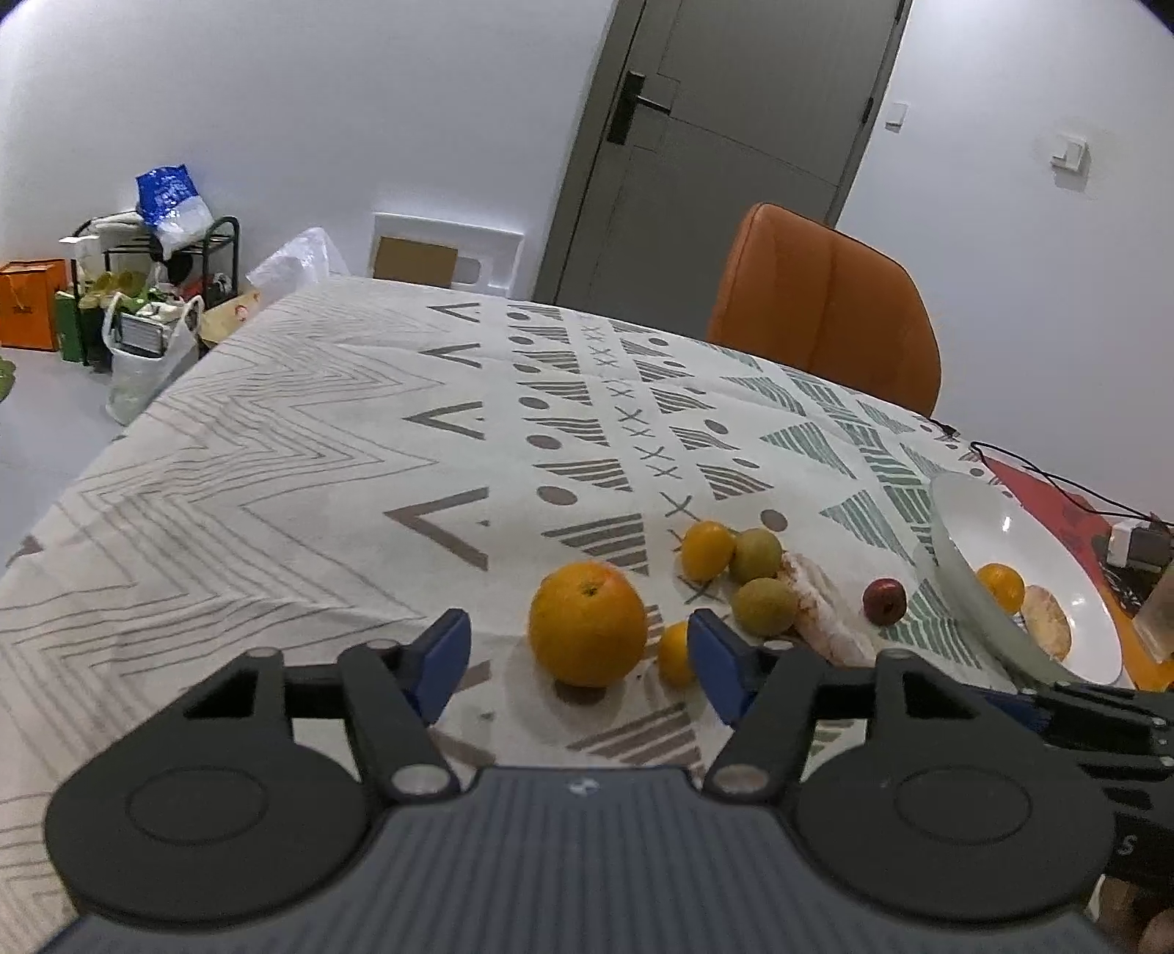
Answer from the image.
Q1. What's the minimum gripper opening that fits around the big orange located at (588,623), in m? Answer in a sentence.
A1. For the big orange located at (588,623), the width is 0.040 m.

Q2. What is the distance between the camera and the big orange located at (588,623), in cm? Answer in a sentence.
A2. Relative to the camera, the big orange located at (588,623) sits at a depth of 16.9 cm.

